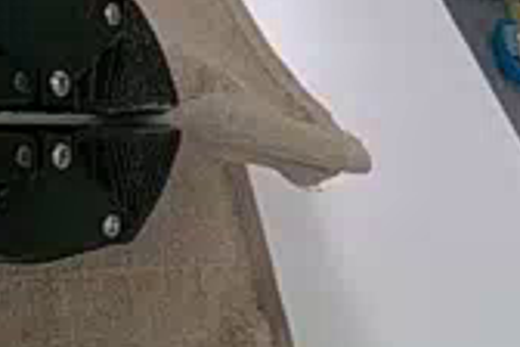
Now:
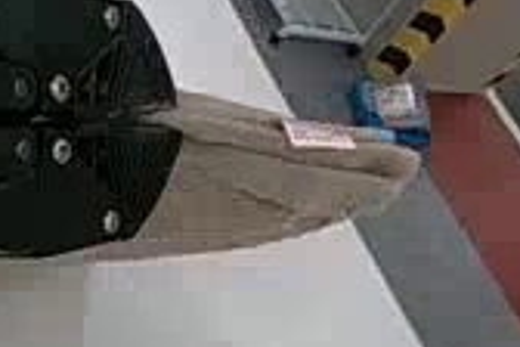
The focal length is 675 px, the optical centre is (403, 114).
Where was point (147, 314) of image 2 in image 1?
[342, 261]
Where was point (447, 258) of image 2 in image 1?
out of view
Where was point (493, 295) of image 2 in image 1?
out of view
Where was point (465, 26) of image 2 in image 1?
out of view
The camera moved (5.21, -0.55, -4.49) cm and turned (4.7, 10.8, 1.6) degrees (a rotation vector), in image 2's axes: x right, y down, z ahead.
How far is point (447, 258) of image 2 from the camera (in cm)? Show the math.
Same point in image 1: out of view, so can't triangulate
Estimated depth ≈ 212.5 cm
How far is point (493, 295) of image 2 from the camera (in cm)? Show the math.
Same point in image 1: out of view, so can't triangulate
Estimated depth ≈ 215.6 cm
